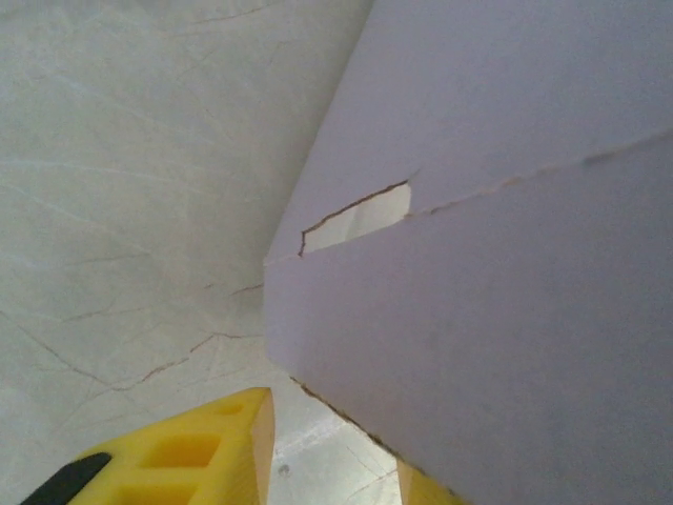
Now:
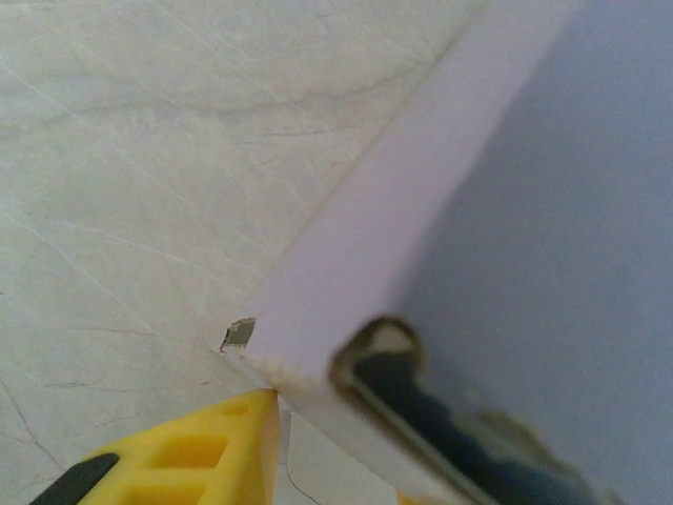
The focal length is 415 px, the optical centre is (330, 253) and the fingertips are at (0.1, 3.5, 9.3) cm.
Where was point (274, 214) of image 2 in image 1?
[231, 111]
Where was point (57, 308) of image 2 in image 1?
[44, 250]
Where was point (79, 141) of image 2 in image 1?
out of view
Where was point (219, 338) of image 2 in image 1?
[211, 243]
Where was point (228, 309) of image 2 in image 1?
[212, 216]
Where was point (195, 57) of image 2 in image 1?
out of view
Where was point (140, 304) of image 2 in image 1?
[125, 228]
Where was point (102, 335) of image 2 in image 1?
[99, 264]
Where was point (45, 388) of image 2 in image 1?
[64, 323]
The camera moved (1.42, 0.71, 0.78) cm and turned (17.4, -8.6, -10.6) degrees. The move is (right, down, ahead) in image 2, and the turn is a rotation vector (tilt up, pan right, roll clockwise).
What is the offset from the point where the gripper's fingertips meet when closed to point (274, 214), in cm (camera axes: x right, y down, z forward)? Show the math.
In image 1: (231, 111)
Lens distortion: small
With the camera's turn undone = (231, 111) rotated by (-17.4, 8.6, 10.6) degrees = (313, 234)
Parallax in x = 313 - 274 = 39 px
Pixels from centre = 313 - 330 = -17 px
Depth = (focal length · move right - pixels from centre · move ahead) / parallax = (415 · 1.42 - (-17) · 0.78) / 39 = (589.3 - (-13.26)) / 39 = 602.56 / 39 = 15.5 cm
Right of the camera = (x - centre x) · depth / focal length = (274 - 330) · 15.5 / 415 = -2.1 cm
Down from the camera = (y - centre y) · depth / focal length = (214 - 253) · 15.5 / 415 = -1.5 cm
From the fingertips = (right, down, depth) - fingertips = (-2.1, -1.5, 15.5) - (0.1, 3.5, 9.3) = (-2.2, -5.0, 6.2) cm
Between the fingers? no
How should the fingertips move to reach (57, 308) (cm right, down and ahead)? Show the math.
In image 1: (44, 250)
Lens distortion: small
With the camera's turn undone = (44, 250) rotated by (-17.4, 8.6, 10.6) degrees = (116, 329)
Parallax in x = 116 - 57 = 59 px
Pixels from centre = 116 - 330 = -214 px
Depth = (focal length · move right - pixels from centre · move ahead) / parallax = (415 · 1.42 - (-214) · 0.78) / 59 = (589.3 - (-166.92)) / 59 = 756.22 / 59 = 12.8 cm
Right of the camera ≈ -8.6 cm
Down from the camera ≈ 1.7 cm
From the fingertips = (right, down, depth) - fingertips = (-8.6, 1.7, 12.8) - (0.1, 3.5, 9.3) = (-8.7, -1.8, 3.5) cm
Between the fingers? no
